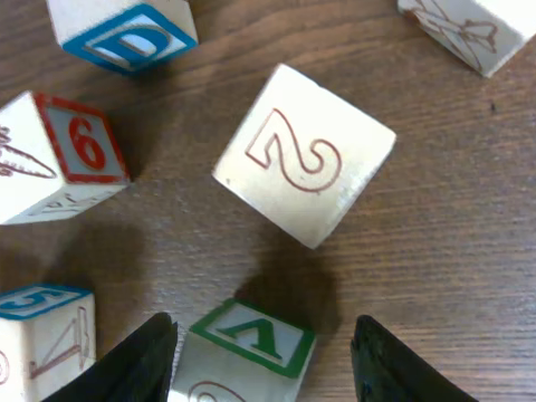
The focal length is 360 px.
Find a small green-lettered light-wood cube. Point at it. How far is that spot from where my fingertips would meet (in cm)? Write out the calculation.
Where the fingertips would meet: at (260, 333), depth ≈ 9.5 cm
Small green-lettered light-wood cube: at (246, 355), depth ≈ 8.6 cm
Forward = object depth - fingertip depth = 8.6 - 9.5 = -0.9 cm
Right of the fingertips ≈ -0.3 cm
Down from the fingertips ≈ 0.2 cm
Straight-line distance = sqrt(forward^2 + right^2 + down^2) = sqrt((-0.9)^2 + (-0.3)^2 + 0.2^2) = 1.0 cm
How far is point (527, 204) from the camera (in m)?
0.092
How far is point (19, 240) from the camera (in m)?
0.145
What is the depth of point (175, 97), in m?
0.121
